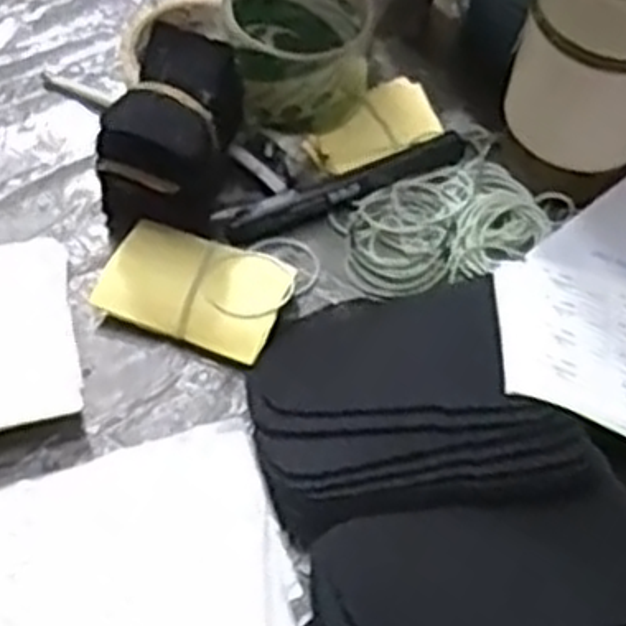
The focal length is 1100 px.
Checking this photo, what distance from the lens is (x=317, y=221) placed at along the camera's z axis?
61.3 centimetres

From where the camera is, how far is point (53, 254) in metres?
0.600

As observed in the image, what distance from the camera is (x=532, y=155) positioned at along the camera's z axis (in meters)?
0.611

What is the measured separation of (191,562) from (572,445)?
0.183 meters

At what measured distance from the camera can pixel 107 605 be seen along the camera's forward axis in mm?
499

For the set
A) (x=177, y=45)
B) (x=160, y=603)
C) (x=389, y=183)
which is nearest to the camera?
(x=160, y=603)

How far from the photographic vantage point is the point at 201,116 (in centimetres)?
55.7

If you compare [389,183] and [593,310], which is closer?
[593,310]

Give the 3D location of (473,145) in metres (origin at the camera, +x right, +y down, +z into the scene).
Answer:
(0.094, -0.098, 0.642)

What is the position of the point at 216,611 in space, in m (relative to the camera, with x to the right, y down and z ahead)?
(-0.043, 0.135, 0.500)

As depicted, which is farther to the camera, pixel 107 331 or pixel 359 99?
pixel 359 99

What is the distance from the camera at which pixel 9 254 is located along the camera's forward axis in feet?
1.943

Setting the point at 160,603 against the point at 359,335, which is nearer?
the point at 160,603

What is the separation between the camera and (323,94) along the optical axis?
60.7 centimetres

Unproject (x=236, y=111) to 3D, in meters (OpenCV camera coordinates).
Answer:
(-0.042, -0.112, 0.607)

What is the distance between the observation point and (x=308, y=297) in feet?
1.931

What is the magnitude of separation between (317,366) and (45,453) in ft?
0.457

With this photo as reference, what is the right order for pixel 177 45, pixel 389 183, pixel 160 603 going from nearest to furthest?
pixel 160 603
pixel 177 45
pixel 389 183

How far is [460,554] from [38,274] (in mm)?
267

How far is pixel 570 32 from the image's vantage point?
531 mm

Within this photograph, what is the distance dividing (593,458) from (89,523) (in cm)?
23.6

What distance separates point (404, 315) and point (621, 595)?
0.179 meters

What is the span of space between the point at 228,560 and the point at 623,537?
0.178 metres
